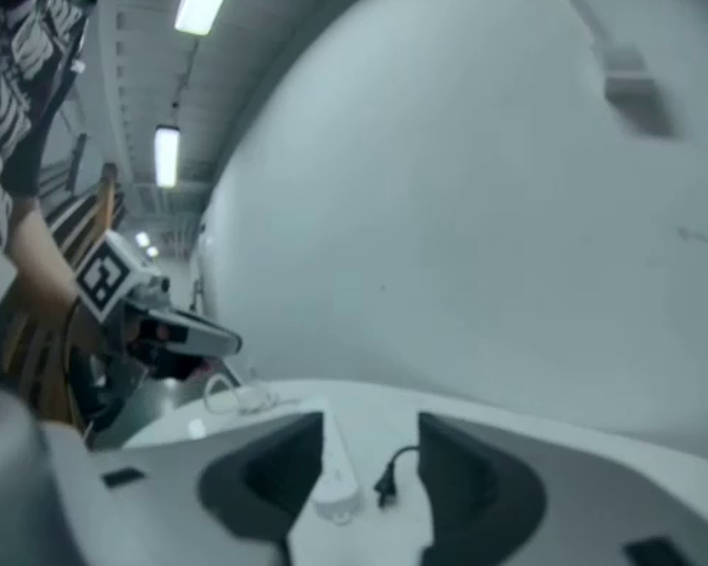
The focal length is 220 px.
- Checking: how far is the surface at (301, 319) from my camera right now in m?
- 0.81 meters
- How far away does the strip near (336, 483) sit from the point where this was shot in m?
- 0.17 meters
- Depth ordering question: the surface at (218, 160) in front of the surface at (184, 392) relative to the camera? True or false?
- false
